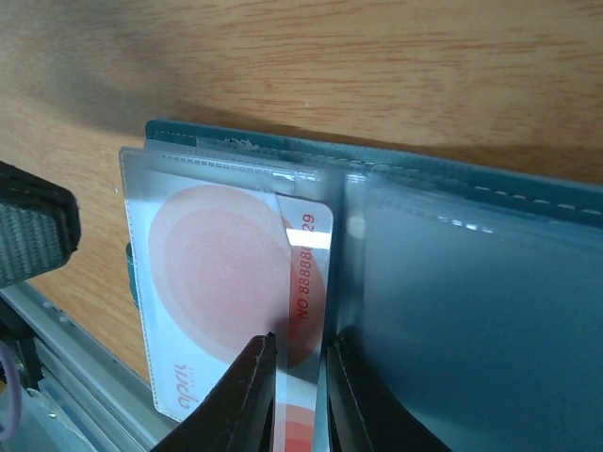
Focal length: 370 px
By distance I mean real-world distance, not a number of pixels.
pixel (135,310) / pixel (469,249) distance: 6 inches
pixel (349,311) depth value: 3 inches
depth to pixel (42,182): 3 inches
depth to pixel (135,310): 7 inches
pixel (322,52) z-depth: 3 inches
distance between pixel (42,182) and pixel (322,52): 3 inches
camera depth of pixel (350,233): 3 inches
